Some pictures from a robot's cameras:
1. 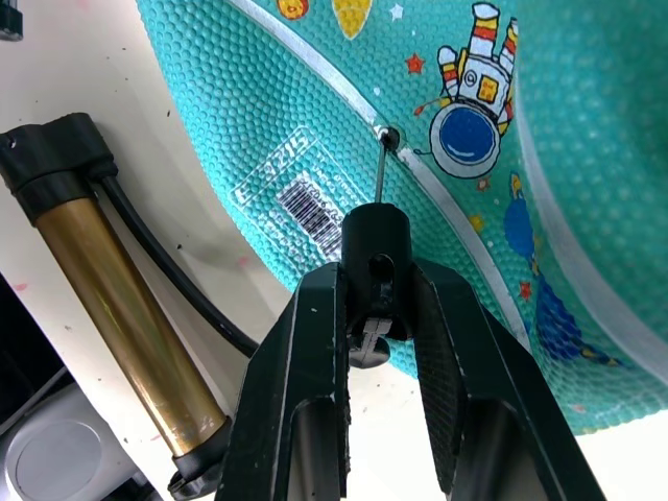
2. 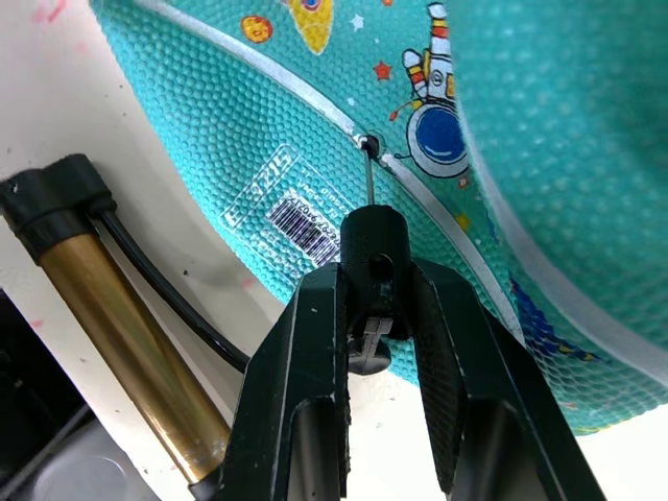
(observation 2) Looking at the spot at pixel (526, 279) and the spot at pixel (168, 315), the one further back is the spot at pixel (168, 315).
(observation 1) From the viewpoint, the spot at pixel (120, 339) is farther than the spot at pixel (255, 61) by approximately 74 millimetres.
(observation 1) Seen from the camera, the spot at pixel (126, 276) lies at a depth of 204 millimetres.
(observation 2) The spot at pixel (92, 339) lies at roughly 202 millimetres from the camera.
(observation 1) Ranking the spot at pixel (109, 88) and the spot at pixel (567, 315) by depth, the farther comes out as the spot at pixel (109, 88).
